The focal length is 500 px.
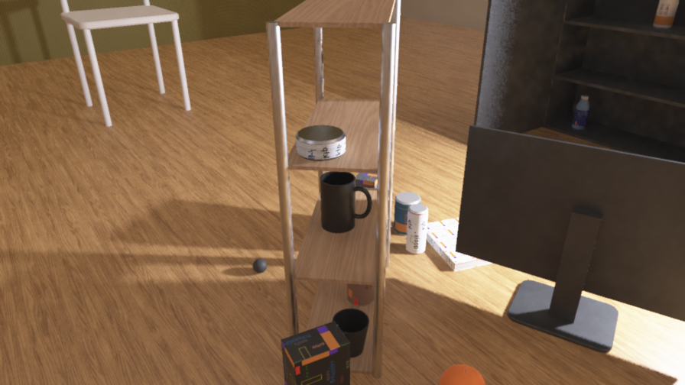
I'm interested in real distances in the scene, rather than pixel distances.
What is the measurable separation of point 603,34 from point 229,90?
6.175 ft

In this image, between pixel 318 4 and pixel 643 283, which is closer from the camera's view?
pixel 318 4

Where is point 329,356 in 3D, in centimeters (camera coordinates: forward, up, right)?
(82.9, -27.2, -2.1)

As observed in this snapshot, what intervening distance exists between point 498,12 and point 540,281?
1.04m

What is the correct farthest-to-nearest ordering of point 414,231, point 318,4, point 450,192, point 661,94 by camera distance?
point 661,94
point 450,192
point 414,231
point 318,4

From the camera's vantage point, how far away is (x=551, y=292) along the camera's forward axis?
3.979ft

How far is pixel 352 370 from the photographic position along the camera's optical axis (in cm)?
100.6

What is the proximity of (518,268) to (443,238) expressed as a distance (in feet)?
0.90

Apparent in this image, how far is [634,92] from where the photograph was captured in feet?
6.24

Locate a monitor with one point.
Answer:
(575, 230)

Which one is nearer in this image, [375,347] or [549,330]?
[375,347]

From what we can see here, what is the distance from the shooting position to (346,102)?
110.8 centimetres

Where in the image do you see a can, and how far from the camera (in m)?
[320,143], 0.809 m

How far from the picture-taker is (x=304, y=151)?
0.82 m

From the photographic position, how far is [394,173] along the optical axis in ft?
6.02

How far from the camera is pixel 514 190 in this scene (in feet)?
3.58

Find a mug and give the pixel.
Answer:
[340,202]

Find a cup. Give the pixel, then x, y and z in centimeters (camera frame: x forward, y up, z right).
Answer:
[352, 325], at (106.6, -28.3, 2.0)

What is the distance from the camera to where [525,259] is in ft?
3.76

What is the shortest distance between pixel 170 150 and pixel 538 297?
1.51m

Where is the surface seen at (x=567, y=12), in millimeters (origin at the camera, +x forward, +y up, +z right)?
(2030, 730, 913)
